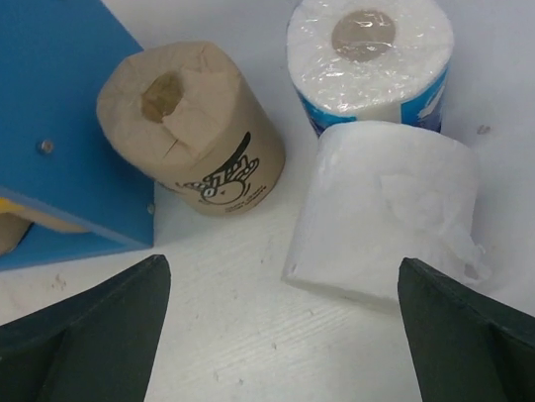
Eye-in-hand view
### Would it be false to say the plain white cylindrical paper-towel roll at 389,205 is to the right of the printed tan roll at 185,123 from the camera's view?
no

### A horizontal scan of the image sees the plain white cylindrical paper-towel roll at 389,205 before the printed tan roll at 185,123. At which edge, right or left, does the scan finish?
left

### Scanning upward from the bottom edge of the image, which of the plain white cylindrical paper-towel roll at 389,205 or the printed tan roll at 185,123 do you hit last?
the printed tan roll

